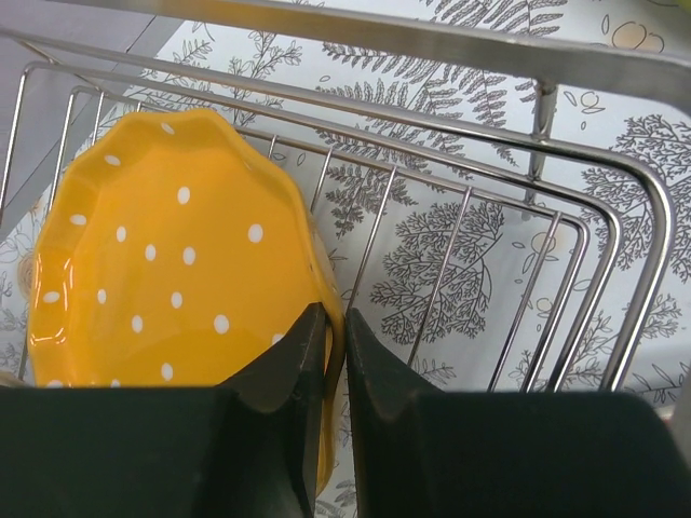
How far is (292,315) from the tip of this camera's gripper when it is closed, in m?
0.017

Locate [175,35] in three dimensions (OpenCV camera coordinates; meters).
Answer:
(-0.087, -0.123, 0.226)

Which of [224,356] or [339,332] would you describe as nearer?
[339,332]

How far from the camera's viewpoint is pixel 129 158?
0.595 ft

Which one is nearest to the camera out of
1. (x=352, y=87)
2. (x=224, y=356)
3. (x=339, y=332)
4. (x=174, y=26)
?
(x=339, y=332)

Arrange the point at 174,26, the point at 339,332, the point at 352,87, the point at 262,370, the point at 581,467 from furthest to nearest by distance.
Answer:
the point at 174,26, the point at 352,87, the point at 339,332, the point at 262,370, the point at 581,467

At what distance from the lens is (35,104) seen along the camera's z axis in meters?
0.250

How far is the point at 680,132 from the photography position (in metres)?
0.152

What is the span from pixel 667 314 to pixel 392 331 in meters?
0.108

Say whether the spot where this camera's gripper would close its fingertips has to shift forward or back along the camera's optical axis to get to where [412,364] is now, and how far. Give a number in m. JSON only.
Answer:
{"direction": "forward", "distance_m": 0.048}

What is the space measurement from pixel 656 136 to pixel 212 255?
17.4cm

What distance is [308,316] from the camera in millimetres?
129

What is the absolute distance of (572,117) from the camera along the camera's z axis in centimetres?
16.4

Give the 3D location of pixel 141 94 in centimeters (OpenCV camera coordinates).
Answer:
(-11.0, -9.5, 23.7)

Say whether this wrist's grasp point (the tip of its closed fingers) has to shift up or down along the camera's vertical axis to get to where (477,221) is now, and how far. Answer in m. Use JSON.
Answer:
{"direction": "up", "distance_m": 0.036}

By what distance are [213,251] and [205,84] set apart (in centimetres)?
10.7

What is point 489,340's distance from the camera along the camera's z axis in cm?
18.4

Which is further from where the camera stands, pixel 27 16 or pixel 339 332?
pixel 27 16

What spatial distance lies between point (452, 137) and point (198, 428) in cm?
17.2

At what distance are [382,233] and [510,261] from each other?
56 millimetres

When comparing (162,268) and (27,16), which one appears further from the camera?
(27,16)

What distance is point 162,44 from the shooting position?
23.2 cm

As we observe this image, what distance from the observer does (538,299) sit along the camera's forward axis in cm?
17.5

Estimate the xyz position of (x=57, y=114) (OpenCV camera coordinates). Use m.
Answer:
(-0.173, -0.092, 0.259)

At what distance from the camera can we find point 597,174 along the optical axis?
0.163 meters

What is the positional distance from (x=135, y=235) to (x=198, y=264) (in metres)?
0.036

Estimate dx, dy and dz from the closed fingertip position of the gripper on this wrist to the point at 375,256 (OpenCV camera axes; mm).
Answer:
(19, -21, 49)
